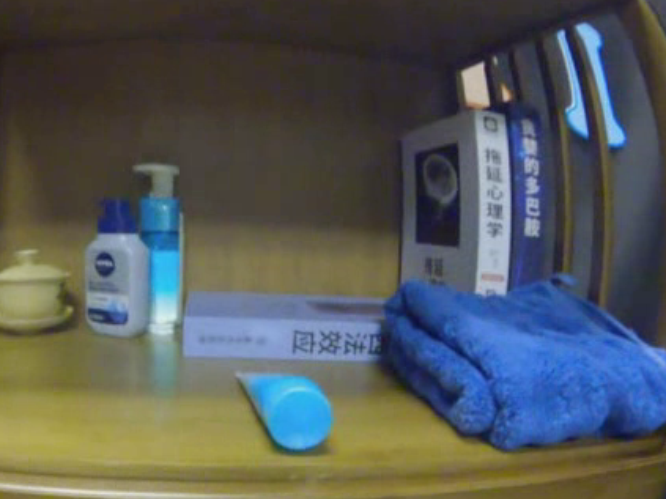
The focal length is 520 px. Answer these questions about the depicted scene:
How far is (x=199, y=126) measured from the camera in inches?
21.91

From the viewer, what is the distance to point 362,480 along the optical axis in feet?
0.697

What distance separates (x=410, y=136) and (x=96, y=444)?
1.665 ft

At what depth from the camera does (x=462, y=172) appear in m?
0.475

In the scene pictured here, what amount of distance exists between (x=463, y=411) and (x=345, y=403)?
0.078 meters

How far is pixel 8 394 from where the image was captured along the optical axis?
0.244 meters

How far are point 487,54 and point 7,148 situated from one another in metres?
0.560

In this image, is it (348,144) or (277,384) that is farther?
(348,144)

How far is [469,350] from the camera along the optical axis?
278mm

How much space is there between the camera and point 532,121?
45.4 centimetres

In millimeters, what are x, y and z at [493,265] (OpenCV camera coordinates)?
(143, 8, 446)

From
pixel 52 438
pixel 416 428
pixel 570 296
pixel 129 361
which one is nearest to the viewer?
pixel 52 438

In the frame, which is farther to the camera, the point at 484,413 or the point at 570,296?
the point at 570,296

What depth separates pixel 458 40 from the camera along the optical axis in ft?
1.751

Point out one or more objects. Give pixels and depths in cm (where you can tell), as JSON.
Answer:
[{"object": "flat white book", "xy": [281, 328], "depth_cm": 39.7}, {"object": "round blue tube", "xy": [287, 408], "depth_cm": 21.7}, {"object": "fluffy blue towel", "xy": [528, 362], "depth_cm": 25.5}, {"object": "clear blue pump bottle", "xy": [162, 244]}, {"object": "desk", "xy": [76, 417], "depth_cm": 22.5}, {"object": "small lidded cup", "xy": [27, 292], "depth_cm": 40.0}]

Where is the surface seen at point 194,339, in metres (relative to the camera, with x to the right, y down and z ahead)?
(-0.106, 0.078, 0.379)

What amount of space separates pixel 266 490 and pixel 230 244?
1.310 ft

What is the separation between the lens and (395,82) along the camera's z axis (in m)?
0.627
